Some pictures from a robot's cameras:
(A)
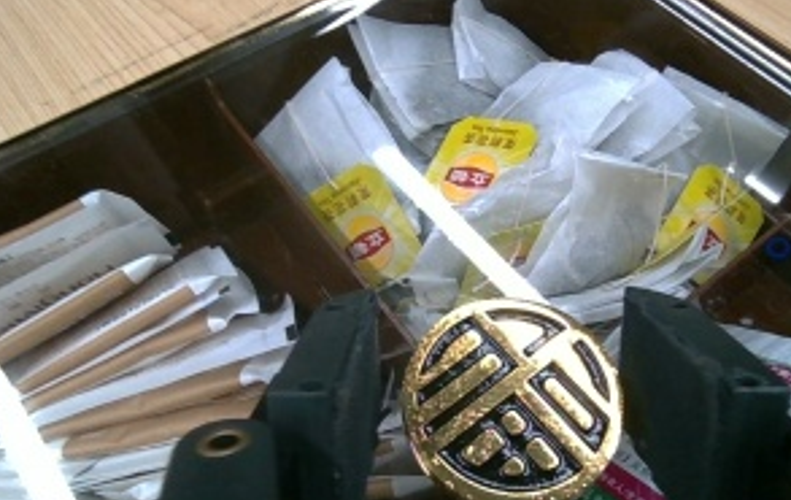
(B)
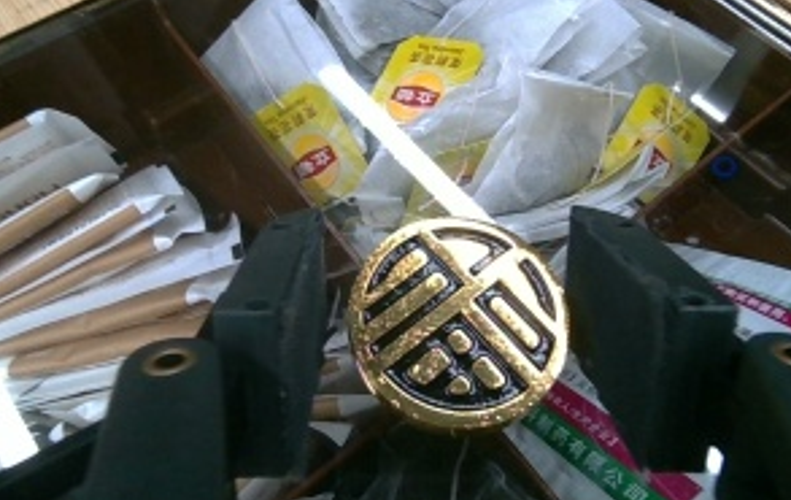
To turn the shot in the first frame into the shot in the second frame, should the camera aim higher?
No.
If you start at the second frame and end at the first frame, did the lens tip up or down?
Up.
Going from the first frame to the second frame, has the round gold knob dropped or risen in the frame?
Risen.
